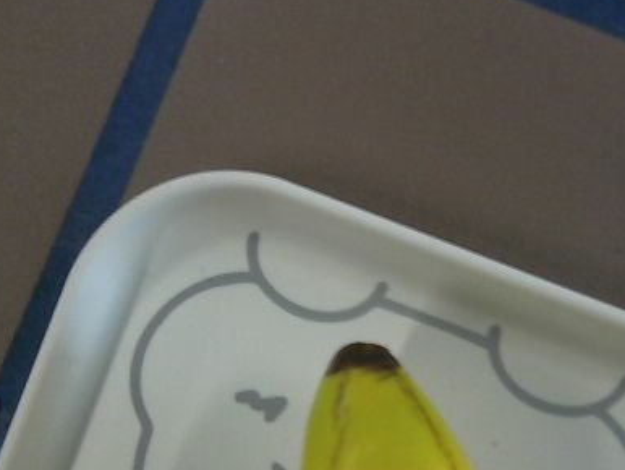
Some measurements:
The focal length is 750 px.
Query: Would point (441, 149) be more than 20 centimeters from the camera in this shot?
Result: Nope.
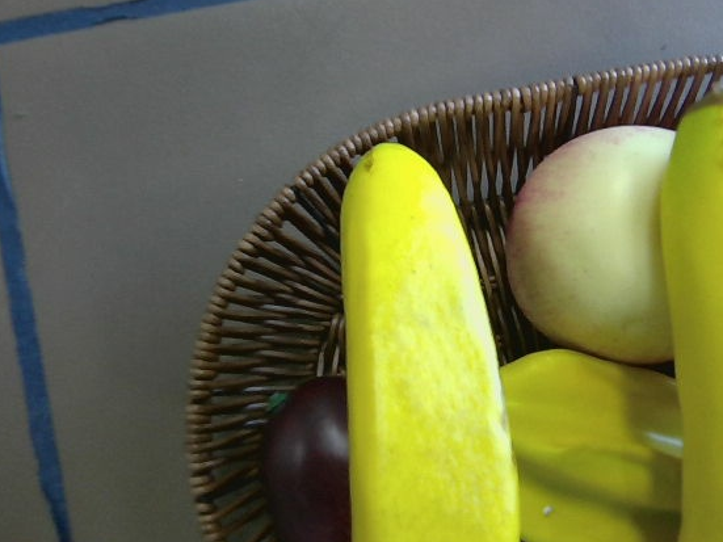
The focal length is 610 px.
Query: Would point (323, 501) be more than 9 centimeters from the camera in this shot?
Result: Yep.
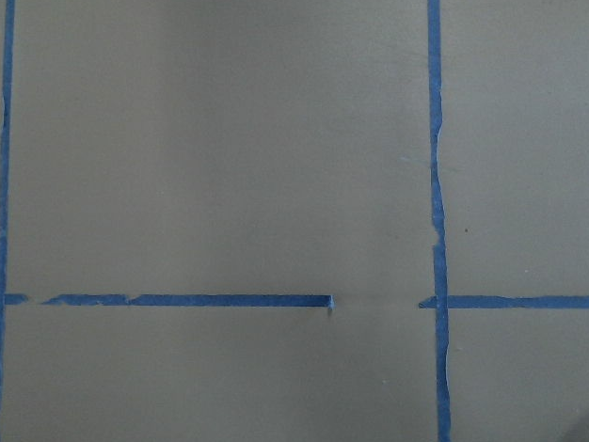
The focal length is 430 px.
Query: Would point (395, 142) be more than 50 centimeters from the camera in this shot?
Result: Nope.
